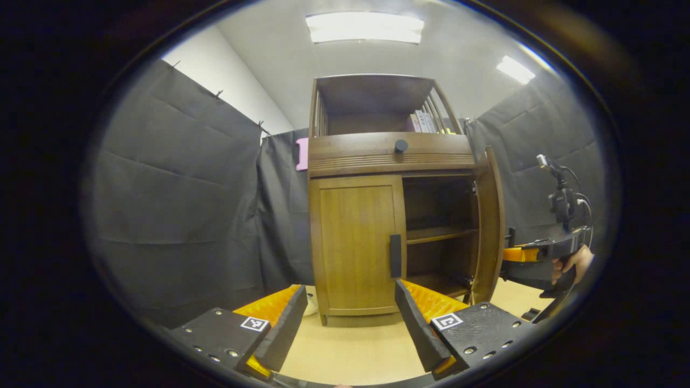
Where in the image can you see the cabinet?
[378,215]

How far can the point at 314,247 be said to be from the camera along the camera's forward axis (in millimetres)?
291

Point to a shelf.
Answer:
(440, 234)

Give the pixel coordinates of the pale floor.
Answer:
[350,351]

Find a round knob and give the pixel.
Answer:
(401, 145)

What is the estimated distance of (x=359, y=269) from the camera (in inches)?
11.32

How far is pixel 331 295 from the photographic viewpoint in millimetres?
280
